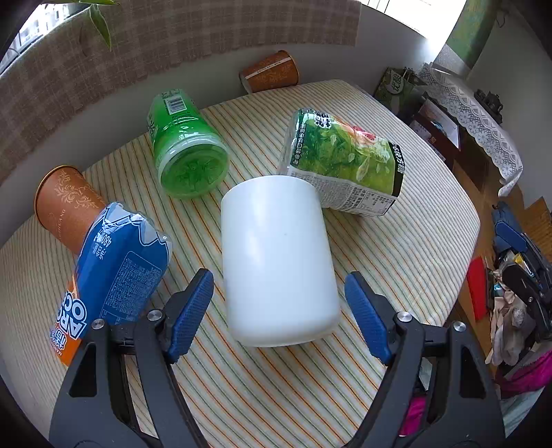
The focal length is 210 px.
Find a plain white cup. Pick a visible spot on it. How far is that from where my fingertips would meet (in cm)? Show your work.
Where the fingertips would meet: at (276, 275), depth ~ 13.1 cm
Plain white cup: at (280, 288), depth ~ 10.0 cm
Ahead = object depth - fingertip depth = 10.0 - 13.1 = -3.1 cm
Right of the fingertips ~ 0.2 cm
Down from the fingertips ~ -0.1 cm
Distance = sqrt(ahead**2 + right**2 + down**2) = sqrt((-3.1)**2 + 0.2**2 + (-0.1)**2) = 3.1 cm
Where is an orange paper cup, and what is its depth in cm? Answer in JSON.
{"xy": [276, 70], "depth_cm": 27.7}
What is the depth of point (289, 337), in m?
0.093
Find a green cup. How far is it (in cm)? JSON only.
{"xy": [190, 153], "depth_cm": 14.7}
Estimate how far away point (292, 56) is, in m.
0.307
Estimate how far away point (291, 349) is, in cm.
14.7
